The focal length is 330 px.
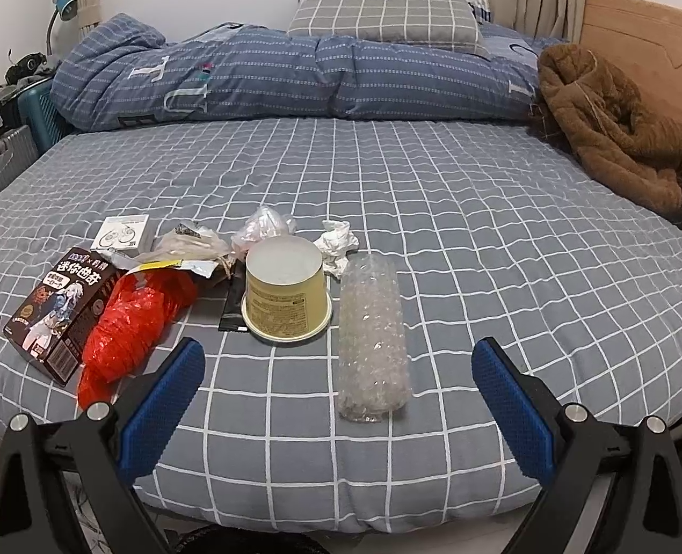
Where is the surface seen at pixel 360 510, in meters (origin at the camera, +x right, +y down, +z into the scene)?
(0.015, 0.184, 0.213)

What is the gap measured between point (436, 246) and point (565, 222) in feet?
0.816

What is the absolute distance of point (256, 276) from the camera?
0.855 feet

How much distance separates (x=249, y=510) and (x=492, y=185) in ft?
1.925

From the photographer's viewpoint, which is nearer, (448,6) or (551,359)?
(551,359)

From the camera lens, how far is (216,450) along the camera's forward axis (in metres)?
0.217

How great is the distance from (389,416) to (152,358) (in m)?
0.221

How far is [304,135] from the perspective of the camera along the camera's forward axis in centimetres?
72.4

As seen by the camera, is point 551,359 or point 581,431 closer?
point 581,431

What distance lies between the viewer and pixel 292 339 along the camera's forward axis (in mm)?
289

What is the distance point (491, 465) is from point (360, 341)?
156 mm

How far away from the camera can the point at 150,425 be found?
0.231 ft

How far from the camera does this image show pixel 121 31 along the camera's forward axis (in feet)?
2.434

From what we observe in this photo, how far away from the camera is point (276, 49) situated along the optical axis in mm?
697

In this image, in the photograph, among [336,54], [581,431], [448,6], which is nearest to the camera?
[581,431]

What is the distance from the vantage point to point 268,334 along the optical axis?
28.9 centimetres

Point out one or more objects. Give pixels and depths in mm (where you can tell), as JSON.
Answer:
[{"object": "white tissue", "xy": [339, 242], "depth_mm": 361}, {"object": "brown cookie box", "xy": [57, 312]}, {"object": "brown coat", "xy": [618, 132]}, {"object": "pillow", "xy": [387, 20], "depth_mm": 779}, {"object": "twisted red plastic bag", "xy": [135, 326], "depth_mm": 255}, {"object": "upturned yellow paper cup", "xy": [288, 293], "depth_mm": 261}]

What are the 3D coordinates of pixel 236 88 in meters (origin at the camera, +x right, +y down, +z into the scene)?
(-0.275, -0.487, 0.731)
